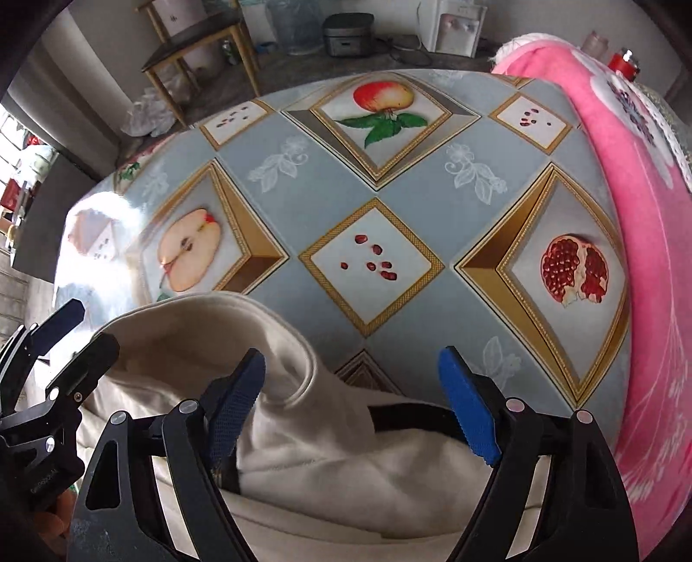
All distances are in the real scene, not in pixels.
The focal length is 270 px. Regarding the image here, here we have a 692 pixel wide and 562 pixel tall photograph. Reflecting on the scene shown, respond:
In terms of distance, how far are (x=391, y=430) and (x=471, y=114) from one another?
25.2 cm

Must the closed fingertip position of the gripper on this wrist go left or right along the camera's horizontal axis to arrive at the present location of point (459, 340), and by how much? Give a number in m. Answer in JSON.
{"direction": "right", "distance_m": 0.060}

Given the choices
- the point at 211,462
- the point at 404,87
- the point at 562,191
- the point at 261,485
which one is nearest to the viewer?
the point at 211,462

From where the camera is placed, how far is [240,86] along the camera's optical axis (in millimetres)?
931

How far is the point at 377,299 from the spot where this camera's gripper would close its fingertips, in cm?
3.9

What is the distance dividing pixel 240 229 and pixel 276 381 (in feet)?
0.36

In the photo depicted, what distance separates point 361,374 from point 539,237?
14.5 cm

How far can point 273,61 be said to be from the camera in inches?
38.60

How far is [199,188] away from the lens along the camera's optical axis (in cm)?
18.9

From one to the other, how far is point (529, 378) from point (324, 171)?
19.4cm

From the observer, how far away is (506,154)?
166 mm

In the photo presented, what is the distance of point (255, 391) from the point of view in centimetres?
9.6

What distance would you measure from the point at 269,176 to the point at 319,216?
0.06 meters

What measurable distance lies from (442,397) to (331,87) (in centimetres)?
27.8

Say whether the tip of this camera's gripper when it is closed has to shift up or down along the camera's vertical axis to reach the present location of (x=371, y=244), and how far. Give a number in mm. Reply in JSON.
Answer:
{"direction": "up", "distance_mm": 61}

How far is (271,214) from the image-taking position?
17.5cm

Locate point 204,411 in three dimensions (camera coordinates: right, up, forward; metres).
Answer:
(-0.046, -0.040, 0.067)

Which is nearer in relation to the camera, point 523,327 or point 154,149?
point 523,327

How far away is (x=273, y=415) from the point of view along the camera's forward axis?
0.10 meters

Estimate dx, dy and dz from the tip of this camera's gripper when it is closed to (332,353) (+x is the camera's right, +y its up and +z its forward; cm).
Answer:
(-1.3, -0.3, 1.9)

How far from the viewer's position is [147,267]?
17.4cm

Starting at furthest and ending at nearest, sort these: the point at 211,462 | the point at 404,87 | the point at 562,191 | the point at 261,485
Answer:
the point at 404,87 → the point at 562,191 → the point at 261,485 → the point at 211,462

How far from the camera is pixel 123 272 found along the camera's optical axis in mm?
176

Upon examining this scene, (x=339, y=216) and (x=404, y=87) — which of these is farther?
(x=404, y=87)

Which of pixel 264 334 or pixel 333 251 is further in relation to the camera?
pixel 333 251

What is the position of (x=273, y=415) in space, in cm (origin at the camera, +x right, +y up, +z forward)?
(-3.6, -5.9, 10.5)

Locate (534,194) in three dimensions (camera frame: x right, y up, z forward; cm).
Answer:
(13.1, 6.5, 15.2)
